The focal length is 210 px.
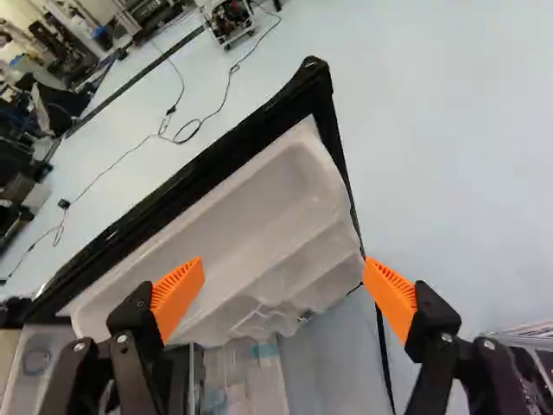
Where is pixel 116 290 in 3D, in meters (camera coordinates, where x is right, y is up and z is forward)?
(-0.216, -0.096, 0.260)

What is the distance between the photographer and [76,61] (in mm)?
4731

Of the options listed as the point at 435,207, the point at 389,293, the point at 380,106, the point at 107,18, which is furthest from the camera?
the point at 107,18

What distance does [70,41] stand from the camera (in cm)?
446.4

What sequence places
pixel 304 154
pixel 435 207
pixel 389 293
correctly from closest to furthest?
1. pixel 389 293
2. pixel 304 154
3. pixel 435 207

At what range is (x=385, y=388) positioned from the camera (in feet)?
2.169

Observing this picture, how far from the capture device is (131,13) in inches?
157.79

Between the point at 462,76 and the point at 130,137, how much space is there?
10.104 feet

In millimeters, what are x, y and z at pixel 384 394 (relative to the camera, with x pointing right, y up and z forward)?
(322, -581, 655)

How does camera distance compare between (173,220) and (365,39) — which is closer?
(173,220)

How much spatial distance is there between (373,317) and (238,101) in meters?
1.899

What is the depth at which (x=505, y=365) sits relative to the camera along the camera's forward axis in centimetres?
8.7

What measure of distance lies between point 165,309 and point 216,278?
216 mm

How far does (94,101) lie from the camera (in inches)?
149.15

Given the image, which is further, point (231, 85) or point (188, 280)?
point (231, 85)

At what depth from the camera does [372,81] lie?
1307mm

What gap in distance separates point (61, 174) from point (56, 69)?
4218mm

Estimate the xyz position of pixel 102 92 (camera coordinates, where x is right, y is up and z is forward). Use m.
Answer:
(-3.482, 2.365, 3.826)

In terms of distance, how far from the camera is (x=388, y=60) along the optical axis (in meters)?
1.336

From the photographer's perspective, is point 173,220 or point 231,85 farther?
point 231,85

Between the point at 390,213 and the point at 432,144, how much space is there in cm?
41.3

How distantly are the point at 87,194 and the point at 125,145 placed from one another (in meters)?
0.674

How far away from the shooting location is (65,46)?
14.702 ft
